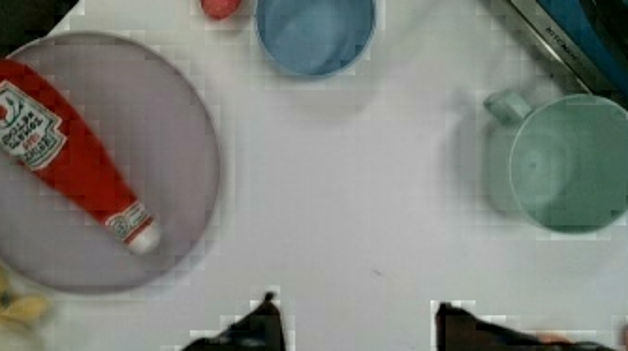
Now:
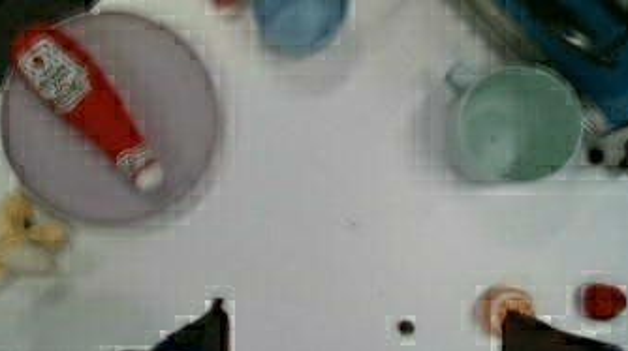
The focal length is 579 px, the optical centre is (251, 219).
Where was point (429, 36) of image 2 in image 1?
out of view
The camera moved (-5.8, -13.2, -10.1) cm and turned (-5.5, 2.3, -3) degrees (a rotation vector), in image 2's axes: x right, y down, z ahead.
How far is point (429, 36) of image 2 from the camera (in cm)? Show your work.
Same point in image 1: out of view, so can't triangulate
Depth by eye ≈ 64.2 cm
